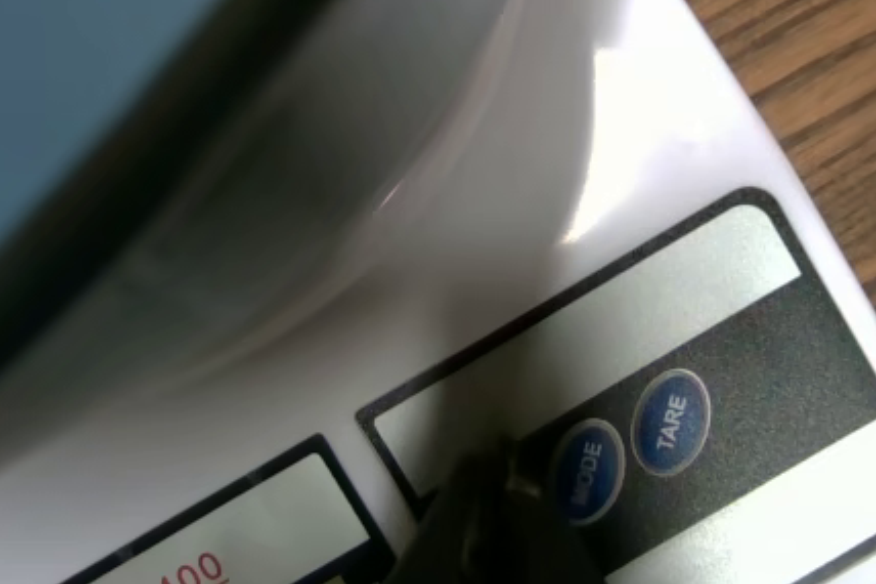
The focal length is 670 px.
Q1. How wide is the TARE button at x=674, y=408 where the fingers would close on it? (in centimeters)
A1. 1.1 centimeters

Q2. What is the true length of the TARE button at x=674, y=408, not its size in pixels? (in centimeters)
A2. 1.6 centimeters

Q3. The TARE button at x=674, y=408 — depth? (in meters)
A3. 0.097 meters

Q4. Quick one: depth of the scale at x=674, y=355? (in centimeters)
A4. 9.7 centimeters

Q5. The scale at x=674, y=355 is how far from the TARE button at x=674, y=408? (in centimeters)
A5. 0.8 centimeters

